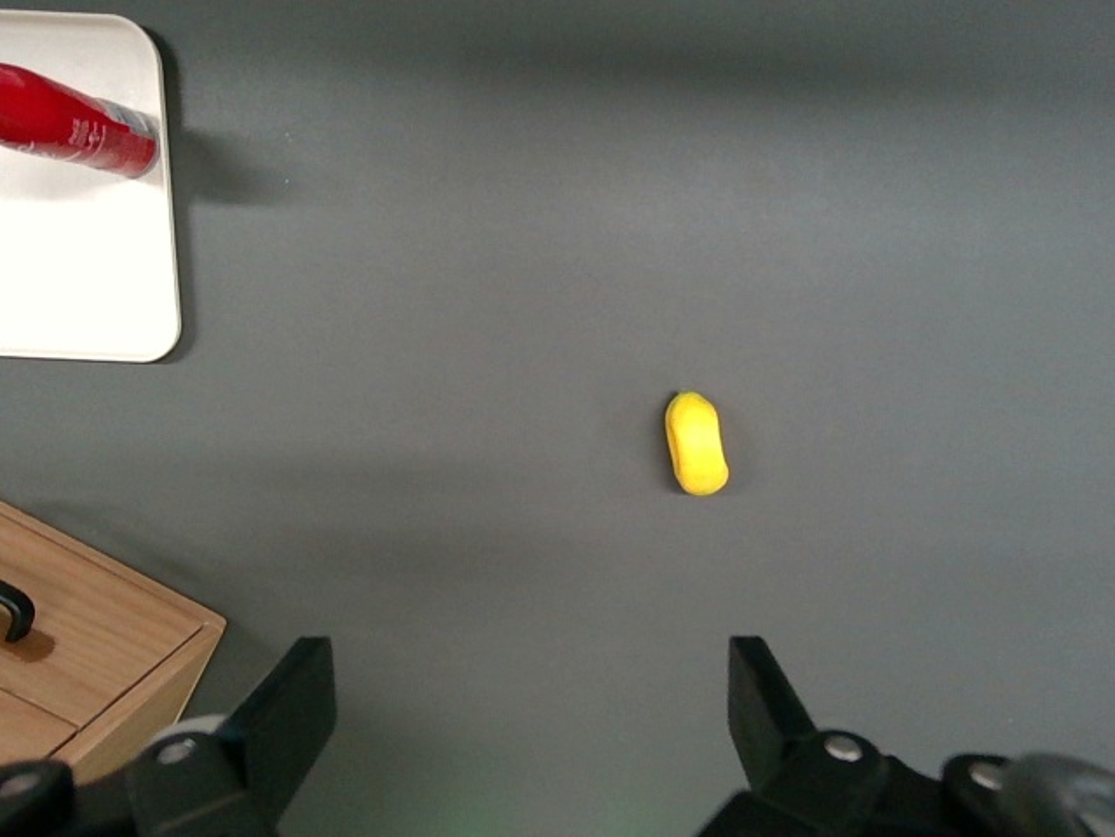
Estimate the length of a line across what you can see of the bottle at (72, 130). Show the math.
Real size ~ 4.5 cm
Endpoints: (66, 160), (81, 95)
Size in the image = sqrt((81 - 66)**2 + (160 - 95)**2) = 67 px
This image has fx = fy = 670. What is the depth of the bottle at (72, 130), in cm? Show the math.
Depth = focal length * real size / size in the image = 670 * 4.5 / 67 = 45.0 cm
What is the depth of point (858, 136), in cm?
52.8
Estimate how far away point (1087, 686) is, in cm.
61.8
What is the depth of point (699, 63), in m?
0.520
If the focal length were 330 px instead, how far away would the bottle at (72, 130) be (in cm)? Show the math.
Depth = focal length * real size / size in the image = 330 * 4.5 / 67 = 22.2 cm
